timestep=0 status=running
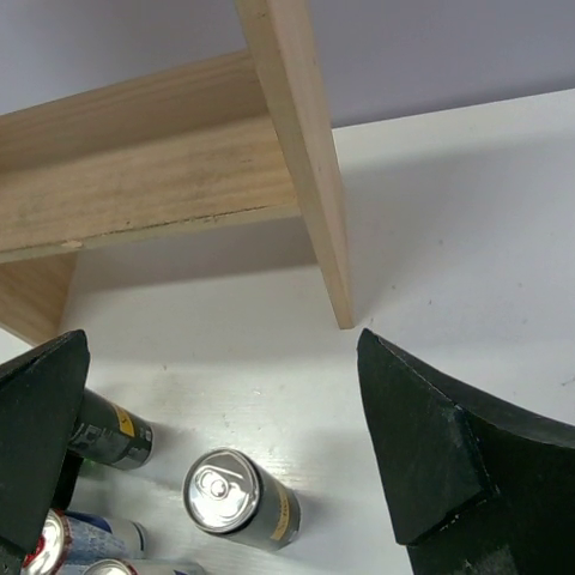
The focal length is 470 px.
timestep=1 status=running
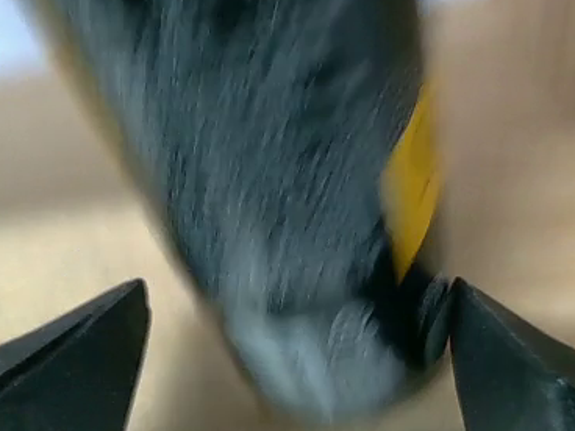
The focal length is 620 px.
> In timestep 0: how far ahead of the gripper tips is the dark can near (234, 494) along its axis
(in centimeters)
1.1 cm forward.
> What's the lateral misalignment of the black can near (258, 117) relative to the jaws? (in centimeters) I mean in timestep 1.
Approximately 0.2 cm to the left.
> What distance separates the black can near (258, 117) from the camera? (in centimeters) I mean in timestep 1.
It's about 8.1 cm away.
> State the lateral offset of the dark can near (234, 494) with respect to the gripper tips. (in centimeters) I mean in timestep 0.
0.3 cm to the right.
